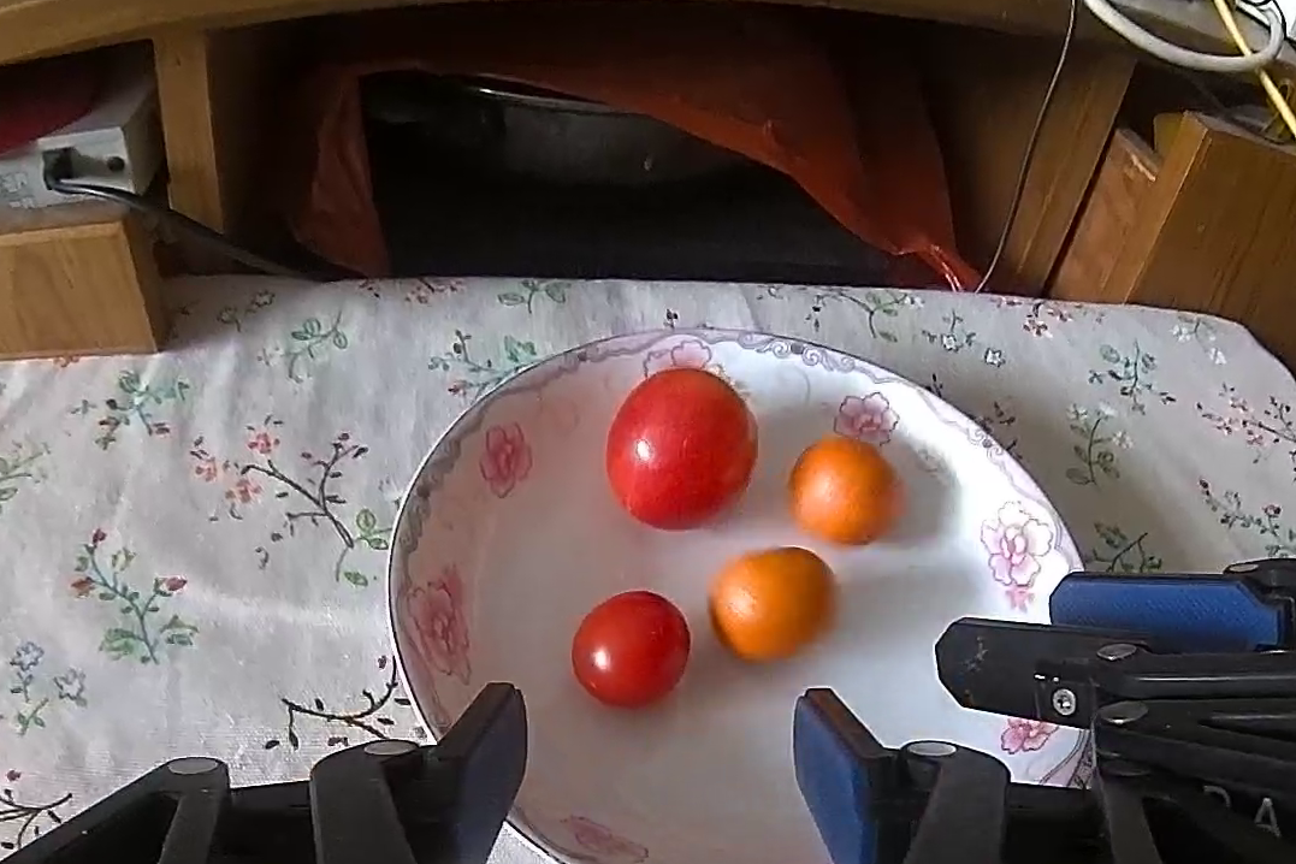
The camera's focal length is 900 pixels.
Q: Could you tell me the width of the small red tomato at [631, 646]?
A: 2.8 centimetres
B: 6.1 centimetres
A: A
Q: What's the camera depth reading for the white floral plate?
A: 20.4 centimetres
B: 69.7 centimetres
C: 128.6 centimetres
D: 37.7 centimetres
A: A
